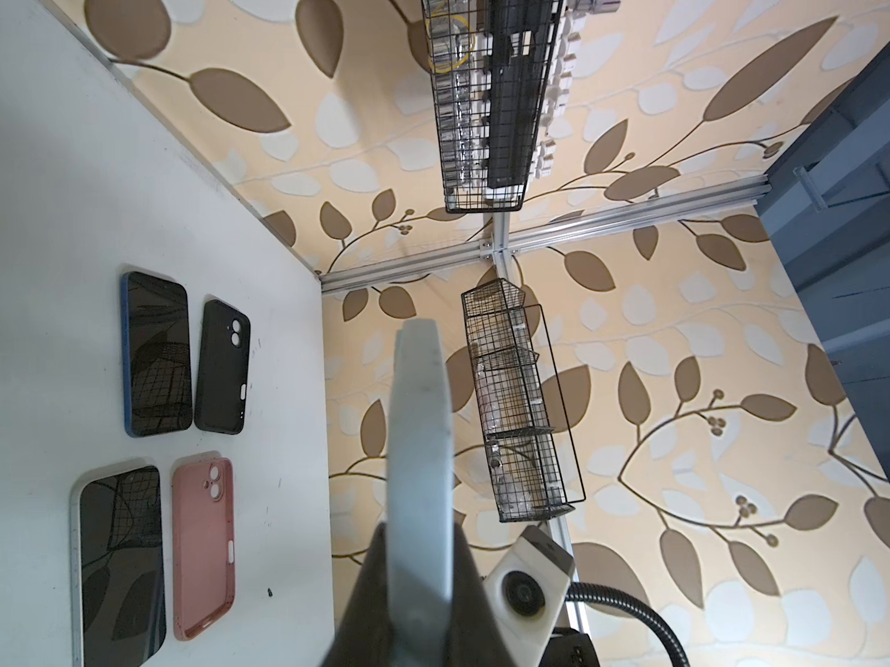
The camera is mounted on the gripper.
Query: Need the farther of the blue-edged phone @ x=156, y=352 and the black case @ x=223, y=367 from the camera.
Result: black case
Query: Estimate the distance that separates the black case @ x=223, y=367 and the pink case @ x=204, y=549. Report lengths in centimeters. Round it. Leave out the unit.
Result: 19
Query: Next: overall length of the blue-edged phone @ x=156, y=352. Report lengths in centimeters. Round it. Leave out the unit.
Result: 15
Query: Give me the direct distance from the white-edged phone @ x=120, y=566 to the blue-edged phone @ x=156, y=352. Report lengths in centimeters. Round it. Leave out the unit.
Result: 17
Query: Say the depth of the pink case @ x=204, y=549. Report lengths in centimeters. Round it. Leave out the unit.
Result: 39
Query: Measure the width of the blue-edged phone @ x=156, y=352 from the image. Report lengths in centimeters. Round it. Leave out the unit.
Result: 6
